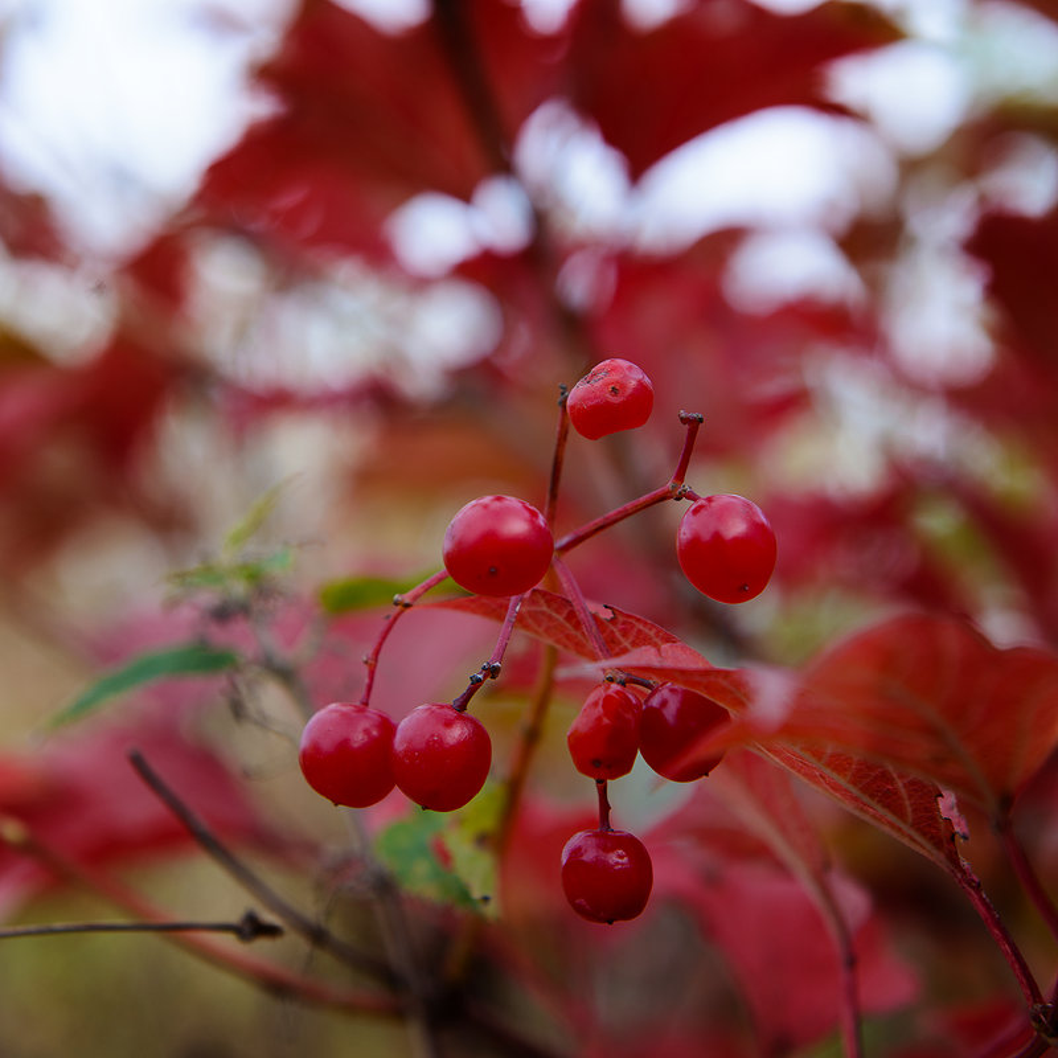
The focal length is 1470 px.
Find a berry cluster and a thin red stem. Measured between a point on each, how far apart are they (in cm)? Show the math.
Berry cluster: at (609, 712), depth: about 12.5 cm
Thin red stem: at (1001, 936), depth: about 13.0 cm
Difference in the image plane: about 4.0 cm
Depth difference = 13.0 - 12.5 = 0.5 cm
Straight-line distance = sqrt(difference in the image plane^2 + depth difference^2) = sqrt(4.0^2 + 0.5^2) = 4.0 cm
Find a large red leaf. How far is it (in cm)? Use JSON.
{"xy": [812, 762], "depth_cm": 12.7}
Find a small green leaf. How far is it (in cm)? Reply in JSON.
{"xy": [148, 675], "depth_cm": 15.5}
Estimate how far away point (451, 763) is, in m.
0.126
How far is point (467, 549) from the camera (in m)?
0.122
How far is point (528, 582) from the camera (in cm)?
12.3
